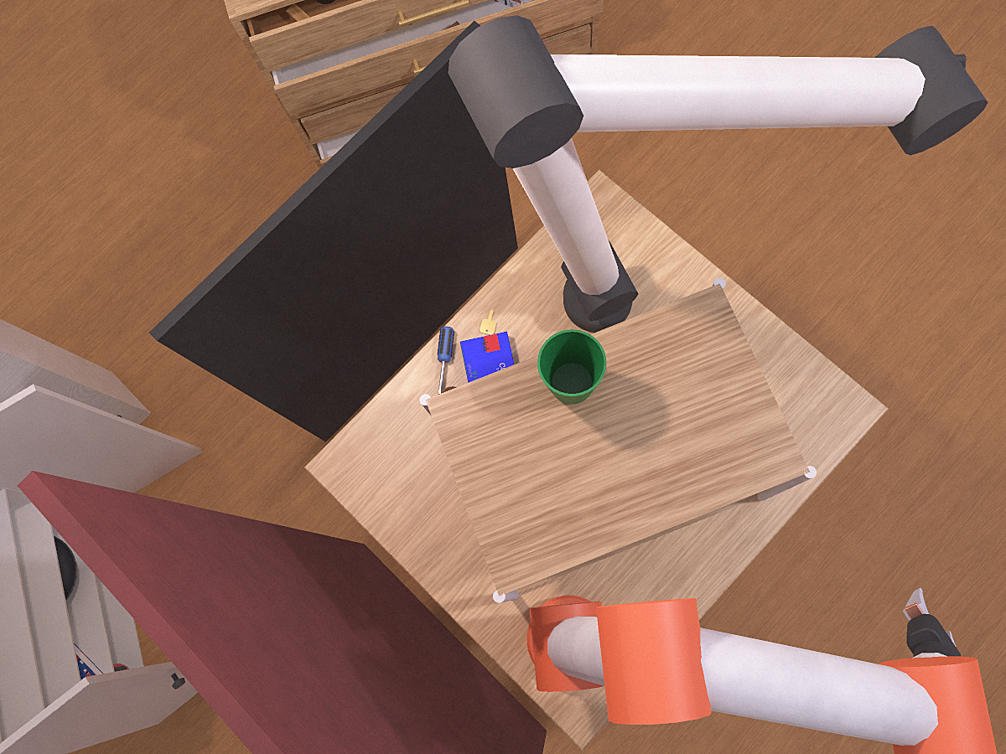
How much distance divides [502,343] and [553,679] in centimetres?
53.9

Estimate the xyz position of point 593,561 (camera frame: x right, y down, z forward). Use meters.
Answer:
(0.140, 0.284, 1.379)

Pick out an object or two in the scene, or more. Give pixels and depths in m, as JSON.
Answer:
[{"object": "cup", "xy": [572, 365], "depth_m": 1.155}, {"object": "screwdriver", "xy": [444, 350], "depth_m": 1.459}]

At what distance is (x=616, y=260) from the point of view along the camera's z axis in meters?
1.363

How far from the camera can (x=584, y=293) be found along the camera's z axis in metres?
1.357

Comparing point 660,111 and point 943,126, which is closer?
point 660,111

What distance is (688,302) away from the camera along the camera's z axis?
116.7 centimetres

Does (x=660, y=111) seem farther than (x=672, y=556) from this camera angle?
No

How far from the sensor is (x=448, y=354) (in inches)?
57.47

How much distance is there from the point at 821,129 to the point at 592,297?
1.420 meters

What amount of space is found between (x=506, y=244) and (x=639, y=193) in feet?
1.323

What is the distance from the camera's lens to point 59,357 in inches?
82.39

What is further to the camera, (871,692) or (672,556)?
(672,556)

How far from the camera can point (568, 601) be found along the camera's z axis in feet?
4.400

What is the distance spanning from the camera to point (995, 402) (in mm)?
2230

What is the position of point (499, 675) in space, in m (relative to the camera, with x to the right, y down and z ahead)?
(-0.009, 0.723, 2.169)

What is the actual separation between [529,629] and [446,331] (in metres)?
0.488

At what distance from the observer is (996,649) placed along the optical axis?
2.099 metres
